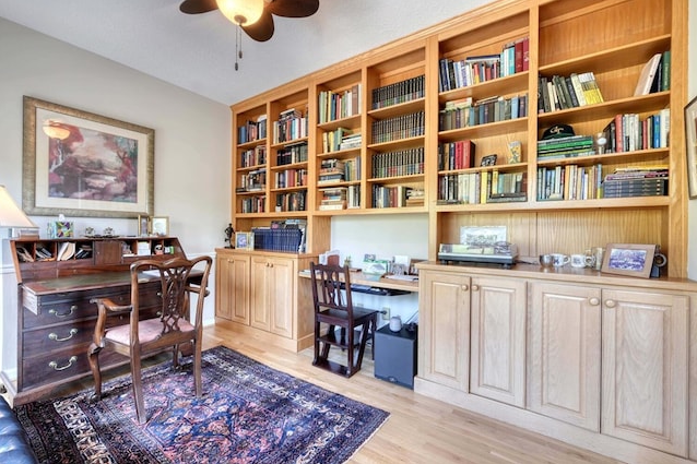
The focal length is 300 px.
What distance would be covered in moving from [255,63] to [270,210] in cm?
149

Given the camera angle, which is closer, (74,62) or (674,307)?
(674,307)

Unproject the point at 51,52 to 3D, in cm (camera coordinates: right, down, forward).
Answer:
(-248, -150, 251)

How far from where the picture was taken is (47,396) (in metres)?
2.06

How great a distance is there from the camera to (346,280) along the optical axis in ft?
7.68

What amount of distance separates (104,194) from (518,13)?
3710 millimetres

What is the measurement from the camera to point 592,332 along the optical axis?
1.64m

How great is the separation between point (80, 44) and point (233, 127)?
5.19 feet

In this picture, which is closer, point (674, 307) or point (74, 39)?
point (674, 307)

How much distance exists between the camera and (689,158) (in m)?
1.57

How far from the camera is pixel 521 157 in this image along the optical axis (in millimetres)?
2251

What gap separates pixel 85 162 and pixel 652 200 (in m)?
4.23

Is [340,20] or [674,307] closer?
[674,307]

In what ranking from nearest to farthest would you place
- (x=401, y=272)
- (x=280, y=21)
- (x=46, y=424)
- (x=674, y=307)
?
(x=674, y=307), (x=46, y=424), (x=280, y=21), (x=401, y=272)

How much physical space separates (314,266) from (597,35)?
2591 mm

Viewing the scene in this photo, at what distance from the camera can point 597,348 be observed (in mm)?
1629

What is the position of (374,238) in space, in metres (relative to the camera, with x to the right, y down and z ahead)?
(0.26, 0.07, 3.07)

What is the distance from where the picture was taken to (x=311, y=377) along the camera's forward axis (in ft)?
7.92

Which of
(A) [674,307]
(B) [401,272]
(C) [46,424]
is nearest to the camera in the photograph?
(A) [674,307]

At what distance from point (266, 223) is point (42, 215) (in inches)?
81.3

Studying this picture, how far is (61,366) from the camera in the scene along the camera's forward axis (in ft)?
6.98

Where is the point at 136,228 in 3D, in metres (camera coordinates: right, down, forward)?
(-2.16, -0.03, 3.06)

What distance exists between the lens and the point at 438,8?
215cm
